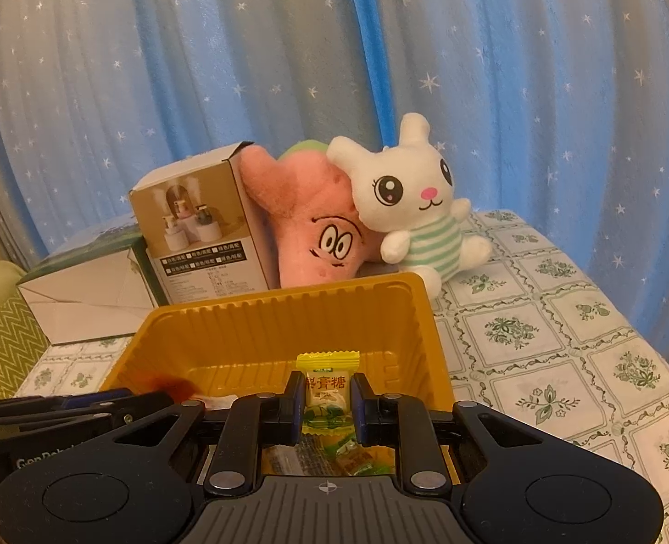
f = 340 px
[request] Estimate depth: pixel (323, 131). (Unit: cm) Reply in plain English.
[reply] The picture puts pixel (323, 131) at a depth of 50.8 centimetres.
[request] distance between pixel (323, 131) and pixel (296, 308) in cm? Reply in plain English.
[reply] Measured in 3D, the distance from pixel (323, 131) to pixel (296, 308) is 32.8 centimetres.
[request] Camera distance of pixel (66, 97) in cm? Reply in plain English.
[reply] The depth at pixel (66, 97) is 60.8 centimetres.
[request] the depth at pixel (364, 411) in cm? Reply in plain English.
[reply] Pixel (364, 411) appears at a camera distance of 9.6 centimetres.
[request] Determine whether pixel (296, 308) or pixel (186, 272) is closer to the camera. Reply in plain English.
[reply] Checking pixel (296, 308) against pixel (186, 272), the one with less depth is pixel (296, 308).
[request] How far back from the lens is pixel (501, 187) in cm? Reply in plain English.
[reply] From where the picture was taken, pixel (501, 187) is about 53.8 centimetres away.
